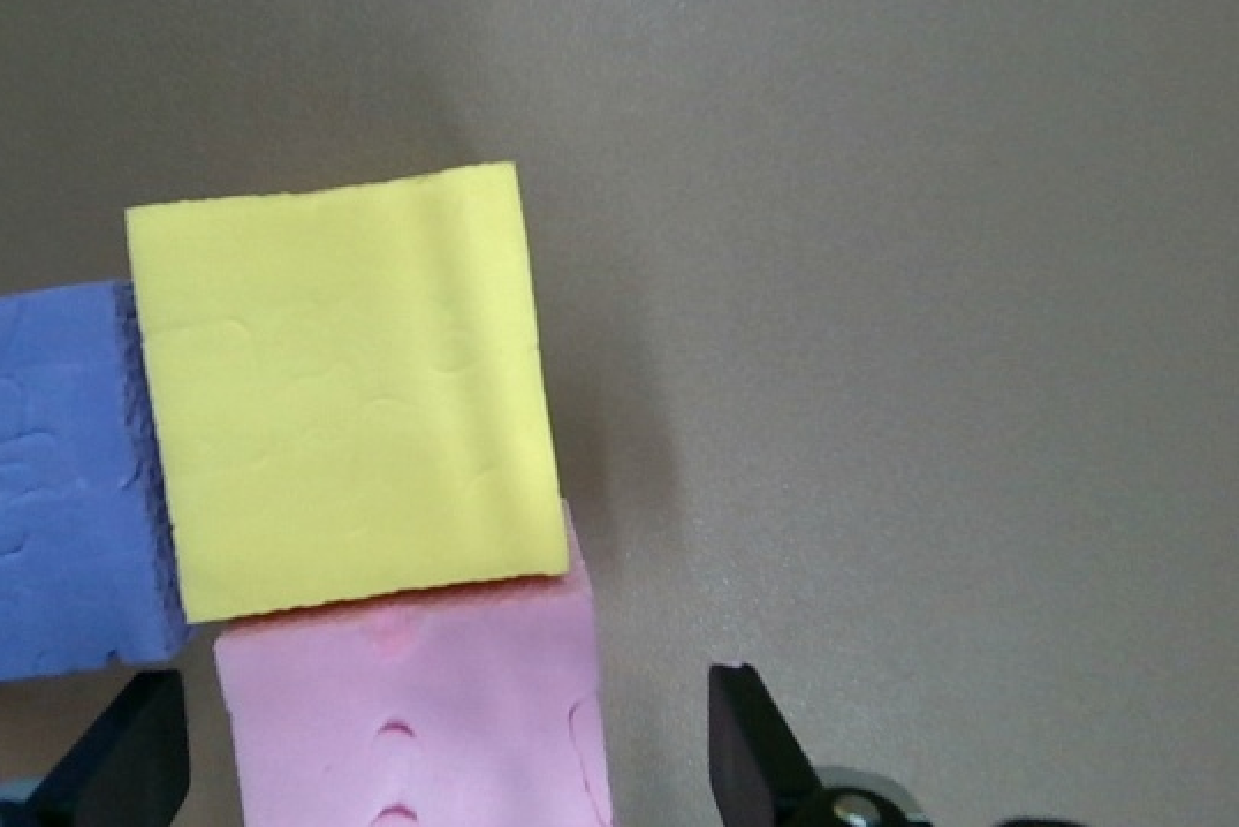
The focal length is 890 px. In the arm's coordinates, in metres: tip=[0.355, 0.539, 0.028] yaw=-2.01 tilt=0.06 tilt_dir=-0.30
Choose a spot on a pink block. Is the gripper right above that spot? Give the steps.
Pink block: at (422, 736)
Spot straight below the gripper: (448, 678)
Error right in the picture ~ -0.003 m
Error up in the picture ~ 0.002 m
Picture right, in the arm's axes = (cos(yaw), sin(yaw)) = (cos(-2.01), sin(-2.01)) = (-0.425, -0.905)
Picture up, in the arm's axes = (-sin(yaw), cos(yaw)) = (0.905, -0.425)
Move = error right * picture right + error up * picture up = -0.003 * (-0.425, -0.905) + 0.002 * (0.905, -0.425) = (0.003, 0.002) m
New position = tip + move = (0.355, 0.539) + (0.003, 0.002) = (0.358, 0.541) m
Distance to move = sqrt(0.003**2 + 0.002**2) = 0.004 m
Lined up (within 0.02 m)? 0.004 < 0.02, so yes
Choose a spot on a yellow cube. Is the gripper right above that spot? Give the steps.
Yellow cube: at (346, 378)
Spot straight below the gripper: (448, 678)
Error right in the picture ~ -0.012 m
Error up in the picture ~ 0.057 m
Picture right, in the arm's axes = (cos(yaw), sin(yaw)) = (cos(-2.01), sin(-2.01)) = (-0.425, -0.905)
Picture up, in the arm's axes = (-sin(yaw), cos(yaw)) = (0.905, -0.425)
Move = error right * picture right + error up * picture up = -0.012 * (-0.425, -0.905) + 0.057 * (0.905, -0.425) = (0.057, -0.013) m
New position = tip + move = (0.355, 0.539) + (0.057, -0.013) = (0.412, 0.526) m
Distance to move = sqrt(0.057**2 + (-0.013)**2) = 0.058 m
Lined up (within 0.02 m)? 0.058 >= 0.02, so no
